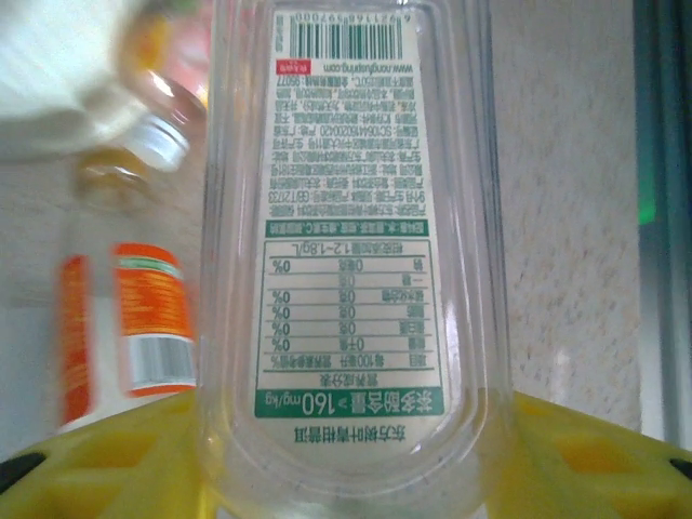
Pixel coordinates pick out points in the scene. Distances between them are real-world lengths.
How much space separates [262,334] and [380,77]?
5.0 cm

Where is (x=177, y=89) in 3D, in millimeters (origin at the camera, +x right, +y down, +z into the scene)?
(-97, -98, 241)

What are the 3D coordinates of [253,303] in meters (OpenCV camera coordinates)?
(-0.015, 0.007, 0.070)

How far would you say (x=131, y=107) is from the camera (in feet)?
0.953

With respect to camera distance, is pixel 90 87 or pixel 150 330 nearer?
pixel 150 330

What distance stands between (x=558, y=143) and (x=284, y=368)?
0.273 metres

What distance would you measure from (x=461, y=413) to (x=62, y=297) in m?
0.196

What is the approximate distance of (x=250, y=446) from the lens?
6.6 centimetres

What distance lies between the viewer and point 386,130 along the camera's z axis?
2.93 inches

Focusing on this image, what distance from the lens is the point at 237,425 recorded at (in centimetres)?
6.7

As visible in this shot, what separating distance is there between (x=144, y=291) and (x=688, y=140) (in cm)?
35.4

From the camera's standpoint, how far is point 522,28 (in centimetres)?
31.5

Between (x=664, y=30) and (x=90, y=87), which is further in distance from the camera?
(x=664, y=30)

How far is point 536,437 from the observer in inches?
2.69

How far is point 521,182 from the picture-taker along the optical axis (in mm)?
266

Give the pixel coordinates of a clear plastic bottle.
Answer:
(346,216)

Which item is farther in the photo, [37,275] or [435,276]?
[37,275]

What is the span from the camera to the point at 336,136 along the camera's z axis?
0.074 meters
